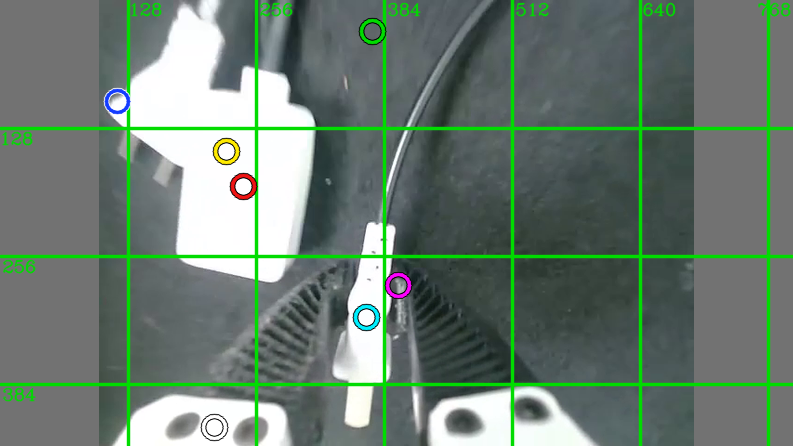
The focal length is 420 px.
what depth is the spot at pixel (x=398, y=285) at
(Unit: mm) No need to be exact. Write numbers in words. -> one hundred twenty-one millimetres
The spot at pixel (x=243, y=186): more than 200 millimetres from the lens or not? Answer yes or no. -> no
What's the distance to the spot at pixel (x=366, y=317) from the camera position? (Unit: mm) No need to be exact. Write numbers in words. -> one hundred eighteen millimetres
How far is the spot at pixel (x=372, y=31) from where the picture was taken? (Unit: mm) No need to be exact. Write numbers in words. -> one hundred fifteen millimetres
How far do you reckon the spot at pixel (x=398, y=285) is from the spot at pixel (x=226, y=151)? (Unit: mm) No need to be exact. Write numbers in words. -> fifty-eight millimetres
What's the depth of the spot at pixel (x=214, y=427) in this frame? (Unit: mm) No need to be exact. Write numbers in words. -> seventy millimetres
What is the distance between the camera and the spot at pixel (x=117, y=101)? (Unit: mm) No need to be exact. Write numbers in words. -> one hundred twenty-three millimetres
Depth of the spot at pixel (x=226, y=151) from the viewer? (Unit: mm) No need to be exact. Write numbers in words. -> one hundred five millimetres
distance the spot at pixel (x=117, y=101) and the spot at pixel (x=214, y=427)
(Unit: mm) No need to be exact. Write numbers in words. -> one hundred millimetres
